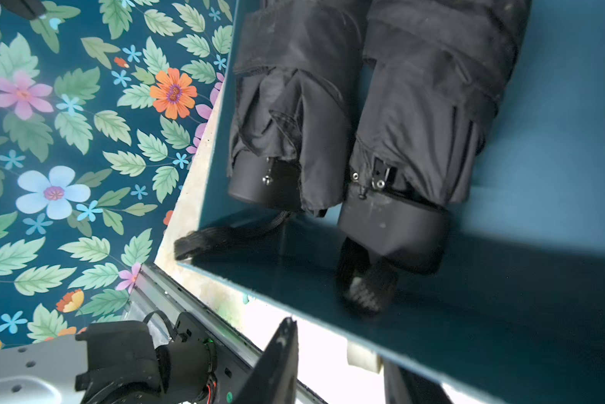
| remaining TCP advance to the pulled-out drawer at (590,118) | 1.5 centimeters. |
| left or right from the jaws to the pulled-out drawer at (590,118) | Right. |
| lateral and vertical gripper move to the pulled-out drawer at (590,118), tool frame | 7.7 centimeters right, 7.0 centimeters up. |
